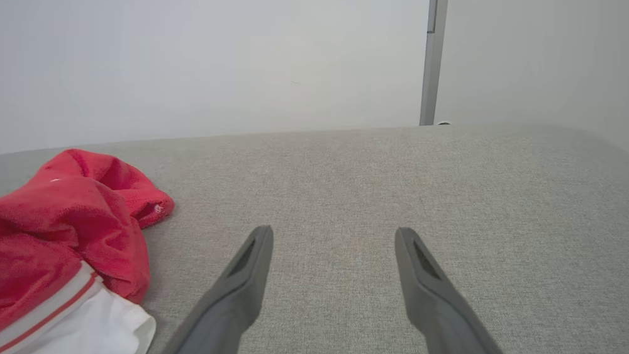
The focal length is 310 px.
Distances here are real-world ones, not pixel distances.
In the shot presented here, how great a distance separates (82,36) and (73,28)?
2.0 centimetres

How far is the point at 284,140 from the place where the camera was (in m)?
0.427

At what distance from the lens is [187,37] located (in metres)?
0.589

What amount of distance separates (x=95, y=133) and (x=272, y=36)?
457 millimetres

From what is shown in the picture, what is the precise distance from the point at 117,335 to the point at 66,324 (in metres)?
0.037

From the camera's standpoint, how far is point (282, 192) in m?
0.313

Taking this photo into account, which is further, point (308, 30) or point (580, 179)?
point (308, 30)

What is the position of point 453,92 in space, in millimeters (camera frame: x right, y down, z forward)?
(288, -176, 630)

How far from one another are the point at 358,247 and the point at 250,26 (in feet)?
1.608

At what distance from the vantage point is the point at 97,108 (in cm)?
67.3

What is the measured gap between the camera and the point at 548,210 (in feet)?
0.864

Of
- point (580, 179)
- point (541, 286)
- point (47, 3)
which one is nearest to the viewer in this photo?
point (541, 286)

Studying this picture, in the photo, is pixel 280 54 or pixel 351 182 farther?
pixel 280 54

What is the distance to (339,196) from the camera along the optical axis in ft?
0.981

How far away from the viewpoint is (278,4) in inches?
21.68

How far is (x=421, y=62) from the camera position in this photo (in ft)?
1.943

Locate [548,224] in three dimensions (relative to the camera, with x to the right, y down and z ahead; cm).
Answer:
(19.7, 4.0, 24.9)

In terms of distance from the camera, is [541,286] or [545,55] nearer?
[541,286]

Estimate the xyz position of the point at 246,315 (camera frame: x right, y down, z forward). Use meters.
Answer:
(-0.018, 0.037, 0.083)

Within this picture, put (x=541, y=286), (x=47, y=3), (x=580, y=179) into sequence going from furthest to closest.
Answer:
(x=47, y=3) > (x=580, y=179) > (x=541, y=286)

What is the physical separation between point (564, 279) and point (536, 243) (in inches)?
1.37

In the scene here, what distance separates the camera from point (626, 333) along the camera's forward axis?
17.2cm

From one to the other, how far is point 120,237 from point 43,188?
5.6cm
